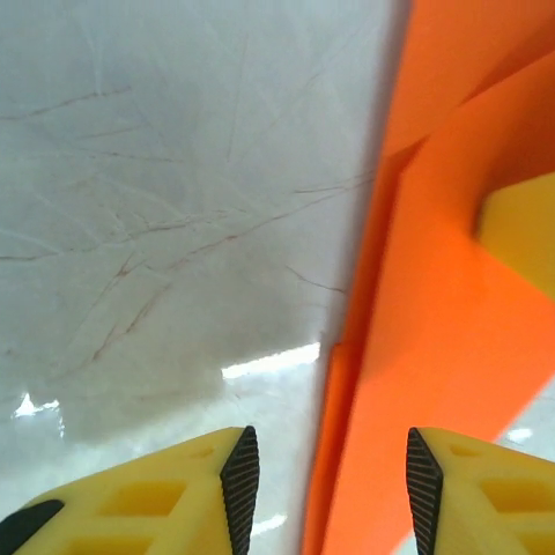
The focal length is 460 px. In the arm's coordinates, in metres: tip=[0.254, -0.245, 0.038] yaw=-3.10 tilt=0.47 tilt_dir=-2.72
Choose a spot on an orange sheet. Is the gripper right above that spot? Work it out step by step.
Orange sheet: pixel (512, 93)
Spot straight below the gripper: (289, 393)
Gap right in the image: about 0.062 m
Gap up in the image: about 0.072 m
Image right, in the arm's axes = (cos(yaw), sin(yaw)) = (cos(-3.10), sin(-3.10)) = (-0.999, -0.042)
Image up, in the arm's axes = (-sin(yaw), cos(yaw)) = (0.042, -0.999)
Move = gap right * image right + gap up * image up = 0.062 * (-0.999, -0.042) + 0.072 * (0.042, -0.999) = (-0.059, -0.075) m
New position = tip + move = (0.254, -0.245) + (-0.059, -0.075) = (0.195, -0.320) m
Length of the move = sqrt((-0.059)^2 + (-0.075)^2) = 0.095 m
Lined up (within 0.02 m)? 0.095 >= 0.02, so no
